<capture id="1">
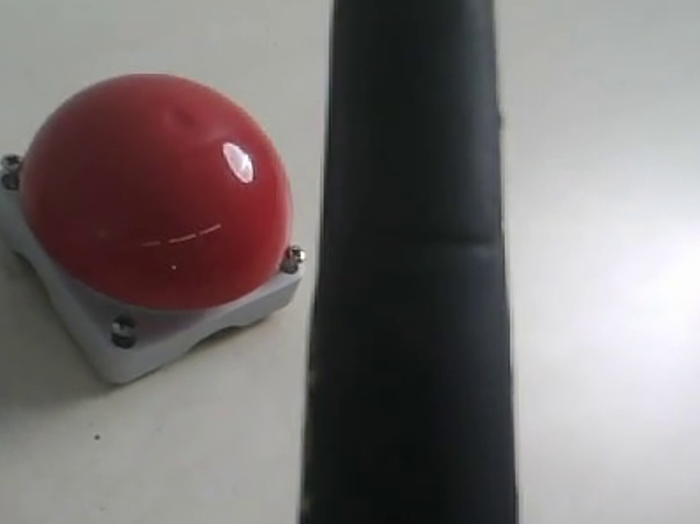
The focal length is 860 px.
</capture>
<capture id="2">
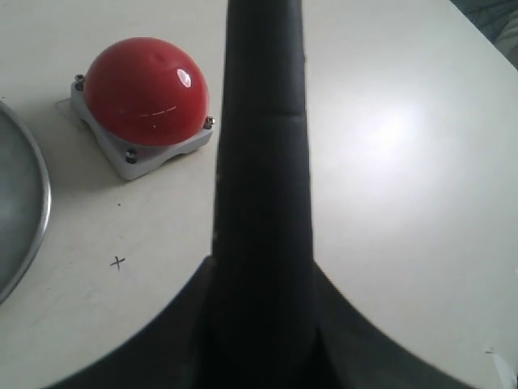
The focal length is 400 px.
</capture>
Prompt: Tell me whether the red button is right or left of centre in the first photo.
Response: left

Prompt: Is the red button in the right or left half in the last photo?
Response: left

